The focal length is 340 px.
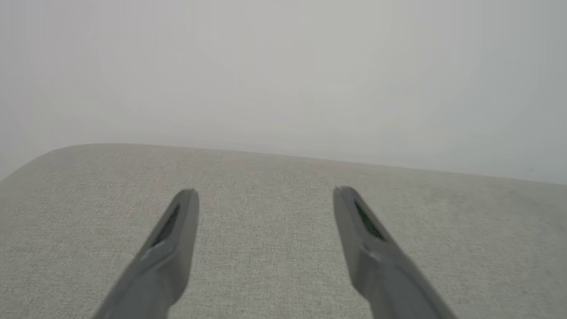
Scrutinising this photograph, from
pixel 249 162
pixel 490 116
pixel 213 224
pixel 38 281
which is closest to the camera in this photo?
pixel 38 281

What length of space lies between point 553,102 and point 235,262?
0.737 meters

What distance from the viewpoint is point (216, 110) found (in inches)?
25.38

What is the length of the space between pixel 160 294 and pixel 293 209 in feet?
0.927

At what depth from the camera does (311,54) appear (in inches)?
23.81

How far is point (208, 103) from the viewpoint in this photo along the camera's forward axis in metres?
0.637

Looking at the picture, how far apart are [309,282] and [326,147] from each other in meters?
0.448

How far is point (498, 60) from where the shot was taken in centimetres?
63.5

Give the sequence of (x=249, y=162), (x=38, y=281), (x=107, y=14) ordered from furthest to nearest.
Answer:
(x=107, y=14) → (x=249, y=162) → (x=38, y=281)

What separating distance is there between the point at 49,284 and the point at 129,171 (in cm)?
18.2

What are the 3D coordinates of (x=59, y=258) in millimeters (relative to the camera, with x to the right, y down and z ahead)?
(-190, 84, 280)

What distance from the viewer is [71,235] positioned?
0.306 meters

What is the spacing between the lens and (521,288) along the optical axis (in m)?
0.275

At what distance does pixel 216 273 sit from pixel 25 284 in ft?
0.486

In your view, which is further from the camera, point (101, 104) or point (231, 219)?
point (101, 104)

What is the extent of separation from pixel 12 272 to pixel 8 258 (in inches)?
0.79

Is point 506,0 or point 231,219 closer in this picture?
point 231,219

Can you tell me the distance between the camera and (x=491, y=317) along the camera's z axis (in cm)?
25.3

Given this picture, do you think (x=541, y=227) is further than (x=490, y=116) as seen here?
No

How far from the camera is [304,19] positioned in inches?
22.59

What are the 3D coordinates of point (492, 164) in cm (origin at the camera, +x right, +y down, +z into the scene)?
(45.4, 0.9, 74.6)

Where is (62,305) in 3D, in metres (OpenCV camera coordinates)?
(-0.162, 0.107, 0.242)

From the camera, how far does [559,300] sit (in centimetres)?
26.6
